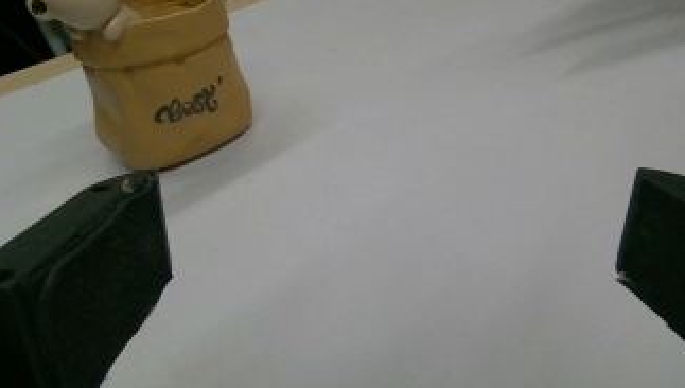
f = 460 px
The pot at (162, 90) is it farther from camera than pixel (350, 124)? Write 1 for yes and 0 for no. 0
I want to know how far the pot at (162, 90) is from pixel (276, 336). 13.3 cm
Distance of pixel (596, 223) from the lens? 19.0 cm
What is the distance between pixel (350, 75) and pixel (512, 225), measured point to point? 16.5 cm
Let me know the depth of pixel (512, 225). 19.5 cm
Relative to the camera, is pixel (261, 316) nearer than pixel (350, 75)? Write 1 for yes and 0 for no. 1
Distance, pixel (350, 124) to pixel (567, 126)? 11.9 cm
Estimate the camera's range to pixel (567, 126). 24.4 cm
